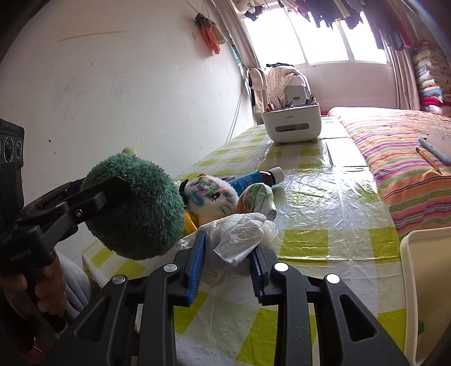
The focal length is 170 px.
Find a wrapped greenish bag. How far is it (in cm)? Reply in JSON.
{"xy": [255, 200], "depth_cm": 20.8}
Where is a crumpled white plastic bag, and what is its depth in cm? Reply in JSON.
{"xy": [240, 233], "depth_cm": 9.7}
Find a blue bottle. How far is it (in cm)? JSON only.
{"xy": [253, 177], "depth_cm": 29.4}
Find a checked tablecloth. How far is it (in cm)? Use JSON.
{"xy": [304, 239], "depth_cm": 18.9}
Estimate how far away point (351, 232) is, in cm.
16.6
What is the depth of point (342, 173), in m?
0.29
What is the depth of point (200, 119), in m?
0.99
